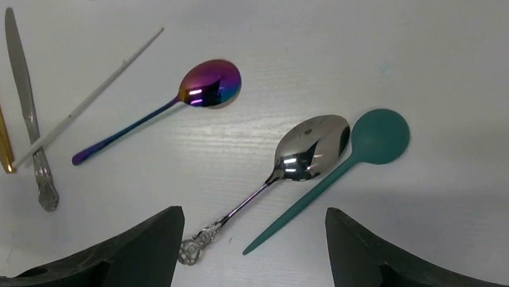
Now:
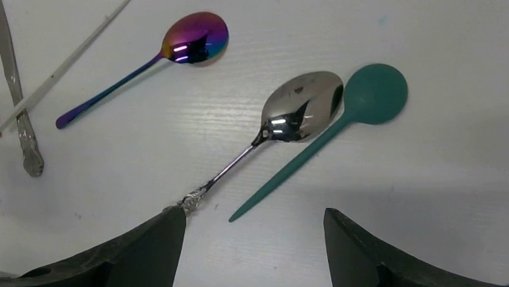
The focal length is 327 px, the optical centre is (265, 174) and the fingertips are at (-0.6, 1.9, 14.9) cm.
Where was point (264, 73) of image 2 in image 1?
[276, 116]
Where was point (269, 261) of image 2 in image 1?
out of view
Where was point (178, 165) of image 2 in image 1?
[193, 201]
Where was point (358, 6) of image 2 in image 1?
[361, 56]
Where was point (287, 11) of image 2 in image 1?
[296, 60]
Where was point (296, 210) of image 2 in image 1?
[307, 243]
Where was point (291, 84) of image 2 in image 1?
[301, 126]
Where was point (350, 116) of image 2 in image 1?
[357, 157]
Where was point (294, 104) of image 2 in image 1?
[304, 144]
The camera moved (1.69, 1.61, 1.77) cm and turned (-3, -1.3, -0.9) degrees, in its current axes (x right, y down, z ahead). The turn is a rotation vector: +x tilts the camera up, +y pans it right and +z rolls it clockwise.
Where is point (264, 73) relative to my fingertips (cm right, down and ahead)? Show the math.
Same point in image 1: (276, 116)
Lens distortion: small
With the camera's turn undone = (276, 116) rotated by (3, 1.3, 0.9) degrees = (285, 98)
Parallax in y = 98 - 73 = 25 px
Pixels from centre = 98 - 174 = -76 px
Depth = (focal length · move down - pixels from centre · move ahead) / parallax = (327 · 1.61 - (-76) · 1.77) / 25 = (526.47 - (-134.52)) / 25 = 660.99 / 25 = 26.4 cm
Right of the camera = (x - centre x) · depth / focal length = (264 - 265) · 26.4 / 327 = -0.1 cm
Down from the camera = (y - centre y) · depth / focal length = (73 - 174) · 26.4 / 327 = -8.2 cm
From the fingertips = (right, down, depth) - fingertips = (-0.1, -8.2, 26.4) - (-0.6, 1.9, 14.9) = (0.5, -10.1, 11.5) cm
Between the fingers? no
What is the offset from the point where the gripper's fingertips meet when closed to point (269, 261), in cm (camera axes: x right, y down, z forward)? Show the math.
Same point in image 1: out of view, so can't triangulate
Depth by eye ≈ 27.9 cm
Right of the camera = (x - centre x) · depth / focal length = (269 - 265) · 27.9 / 327 = 0.3 cm
Down from the camera = (y - centre y) · depth / focal length = (261 - 174) · 27.9 / 327 = 7.4 cm
From the fingertips = (right, down, depth) - fingertips = (0.3, 7.4, 27.9) - (-0.6, 1.9, 14.9) = (0.9, 5.5, 13.0) cm
Between the fingers? no
